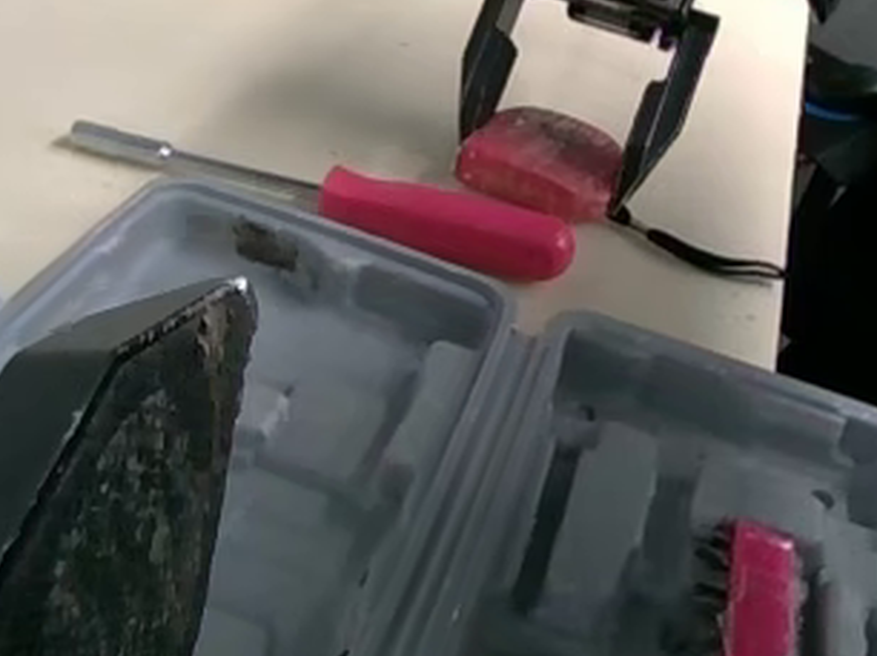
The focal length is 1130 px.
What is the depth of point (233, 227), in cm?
33.7
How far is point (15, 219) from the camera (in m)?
0.337
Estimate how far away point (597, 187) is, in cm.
41.1
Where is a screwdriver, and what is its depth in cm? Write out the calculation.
Position in the image: (502, 239)
Opposite edges: (78, 121), (572, 259)
Apparent span = sqrt((572 - 78)**2 + (259 - 121)**2) = 513 px
Real span ~ 17.7 cm
Distance from the camera = focal length * real span / apparent span = 1130 * 17.7 / 513 = 39.0 cm
